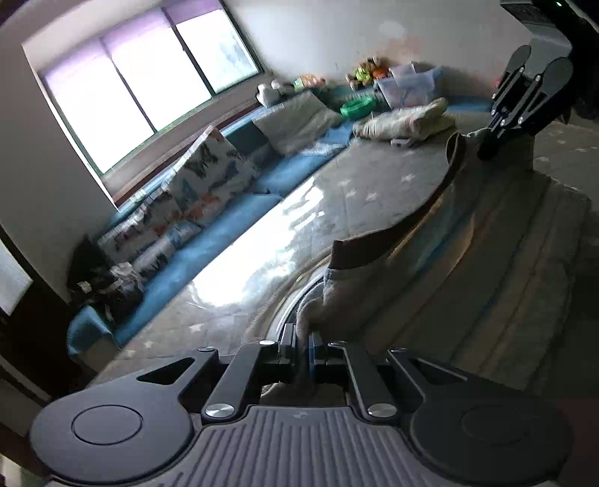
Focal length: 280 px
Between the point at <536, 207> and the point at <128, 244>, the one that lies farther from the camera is the point at <128, 244>.
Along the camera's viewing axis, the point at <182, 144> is 7.1 ft out.
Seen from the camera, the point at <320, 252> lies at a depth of 1.3 ft.
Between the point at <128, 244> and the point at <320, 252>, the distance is 5.2 ft.
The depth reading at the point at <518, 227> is 0.7 ft.
